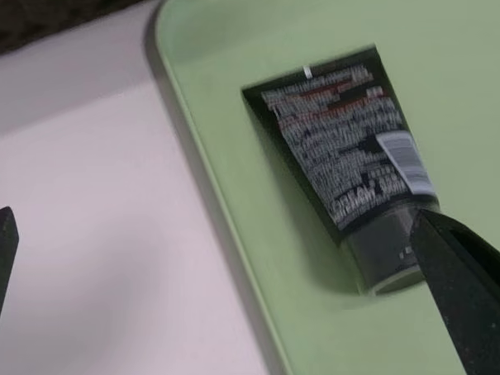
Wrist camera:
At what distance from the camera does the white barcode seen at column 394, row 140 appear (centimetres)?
25.1 centimetres
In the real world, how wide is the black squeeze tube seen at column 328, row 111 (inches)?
2.1 inches
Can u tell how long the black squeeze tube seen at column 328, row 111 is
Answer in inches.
5.1 inches
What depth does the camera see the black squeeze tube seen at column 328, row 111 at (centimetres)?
27.3 centimetres
